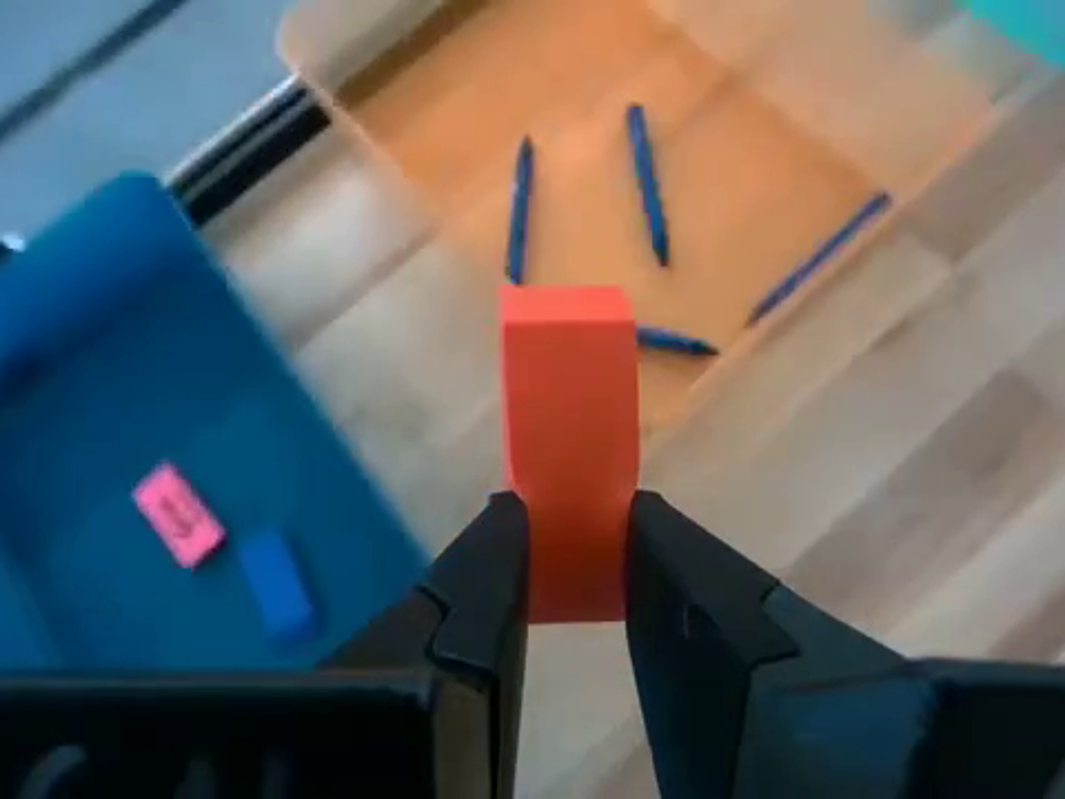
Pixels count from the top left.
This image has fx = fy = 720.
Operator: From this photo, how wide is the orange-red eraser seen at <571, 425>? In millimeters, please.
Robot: Around 18 millimeters across.
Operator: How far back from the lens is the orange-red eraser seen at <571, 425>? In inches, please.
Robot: Around 3.8 inches.
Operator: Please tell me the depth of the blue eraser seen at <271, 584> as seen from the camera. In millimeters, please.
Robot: That's 316 millimeters.
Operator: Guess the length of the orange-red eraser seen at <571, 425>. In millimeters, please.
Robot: Around 46 millimeters, longest side.
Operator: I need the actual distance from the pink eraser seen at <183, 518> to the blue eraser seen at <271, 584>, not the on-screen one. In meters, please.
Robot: My estimate is 0.054 meters.
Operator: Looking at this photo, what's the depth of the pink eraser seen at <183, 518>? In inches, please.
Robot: Depth: 12.9 inches.
